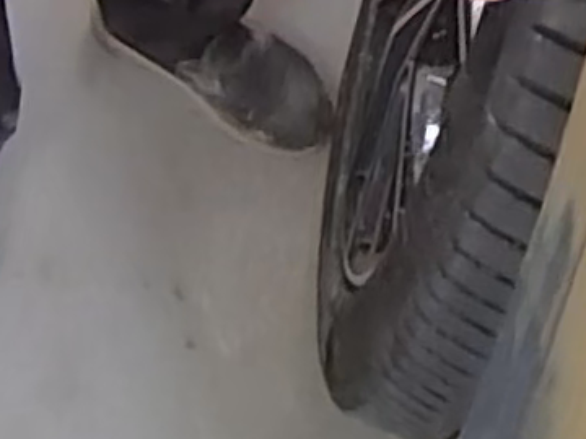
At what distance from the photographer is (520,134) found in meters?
0.470

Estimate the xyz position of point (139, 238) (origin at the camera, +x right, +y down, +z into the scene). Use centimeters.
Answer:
(-15.1, 1.8, 104.6)

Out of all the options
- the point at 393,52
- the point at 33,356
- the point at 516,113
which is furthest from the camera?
the point at 33,356

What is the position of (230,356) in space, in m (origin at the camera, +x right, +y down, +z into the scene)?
(-0.060, 0.128, 1.012)

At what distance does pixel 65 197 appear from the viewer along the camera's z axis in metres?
1.034

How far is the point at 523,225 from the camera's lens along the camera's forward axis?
48.3 centimetres

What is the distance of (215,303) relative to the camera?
103.1 cm

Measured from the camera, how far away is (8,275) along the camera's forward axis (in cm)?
99.2

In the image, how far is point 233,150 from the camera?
3.583 ft

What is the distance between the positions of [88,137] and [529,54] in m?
0.674

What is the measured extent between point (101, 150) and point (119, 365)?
216 mm

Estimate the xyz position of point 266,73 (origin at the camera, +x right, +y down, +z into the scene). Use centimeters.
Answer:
(-2.6, -14.0, 103.2)

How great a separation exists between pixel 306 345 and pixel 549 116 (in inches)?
23.46

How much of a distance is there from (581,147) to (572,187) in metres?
0.012

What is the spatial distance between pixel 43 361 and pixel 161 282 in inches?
5.37

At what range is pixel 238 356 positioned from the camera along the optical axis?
1013 millimetres

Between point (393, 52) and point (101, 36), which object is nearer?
point (393, 52)

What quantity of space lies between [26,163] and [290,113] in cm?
26.1

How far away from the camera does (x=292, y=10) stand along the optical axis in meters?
1.045

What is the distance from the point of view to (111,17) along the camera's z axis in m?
0.983

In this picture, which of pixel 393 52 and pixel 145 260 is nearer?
pixel 393 52

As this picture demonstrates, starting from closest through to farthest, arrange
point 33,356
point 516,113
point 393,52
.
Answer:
point 516,113
point 393,52
point 33,356
